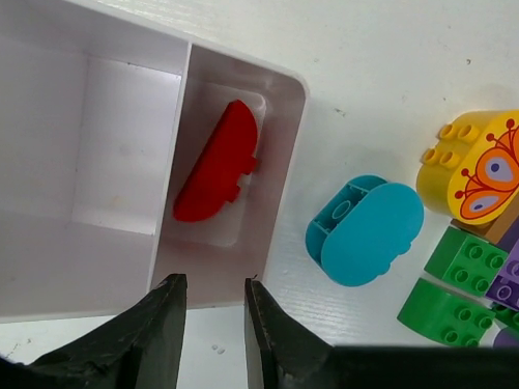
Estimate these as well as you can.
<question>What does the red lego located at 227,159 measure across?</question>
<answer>22 mm</answer>
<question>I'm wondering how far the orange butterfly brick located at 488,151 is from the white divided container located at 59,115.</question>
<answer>209 mm</answer>
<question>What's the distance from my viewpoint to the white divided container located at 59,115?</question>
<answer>173 mm</answer>
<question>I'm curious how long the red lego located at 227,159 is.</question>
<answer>59 mm</answer>
